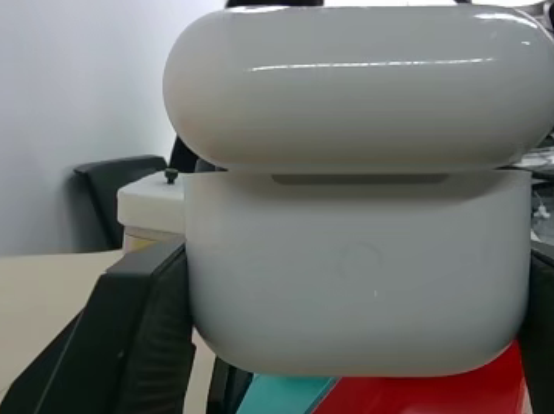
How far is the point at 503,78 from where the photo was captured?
71 millimetres

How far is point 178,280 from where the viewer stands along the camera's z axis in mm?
88

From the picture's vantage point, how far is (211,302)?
0.289 feet

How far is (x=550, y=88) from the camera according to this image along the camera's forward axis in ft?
0.241

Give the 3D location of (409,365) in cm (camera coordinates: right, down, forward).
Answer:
(1.9, 2.2, 8.5)

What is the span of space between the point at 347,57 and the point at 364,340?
0.127 ft

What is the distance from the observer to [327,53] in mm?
74

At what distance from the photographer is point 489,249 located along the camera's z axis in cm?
8.2

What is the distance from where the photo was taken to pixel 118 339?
0.223ft

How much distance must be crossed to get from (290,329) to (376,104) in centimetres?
3.4

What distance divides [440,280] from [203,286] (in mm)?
34

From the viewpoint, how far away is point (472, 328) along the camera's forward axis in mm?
82

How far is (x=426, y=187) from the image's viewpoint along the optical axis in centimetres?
8.2

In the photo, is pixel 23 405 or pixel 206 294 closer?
pixel 23 405

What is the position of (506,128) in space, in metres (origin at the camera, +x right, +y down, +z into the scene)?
(0.028, -0.010, 0.073)

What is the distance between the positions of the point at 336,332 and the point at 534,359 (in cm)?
2.9

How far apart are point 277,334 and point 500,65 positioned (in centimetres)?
4.6

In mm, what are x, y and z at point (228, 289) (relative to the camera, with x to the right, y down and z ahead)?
(-7, 12, 86)

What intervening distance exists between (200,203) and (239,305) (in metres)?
0.016
